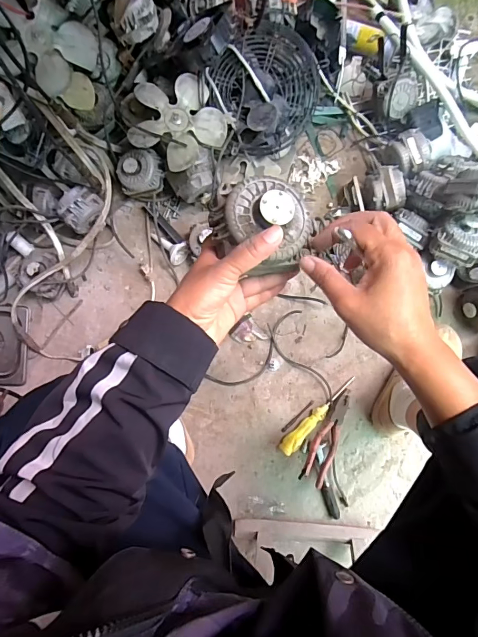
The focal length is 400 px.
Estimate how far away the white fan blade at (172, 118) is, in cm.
76.6
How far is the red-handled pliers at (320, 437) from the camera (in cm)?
78.0
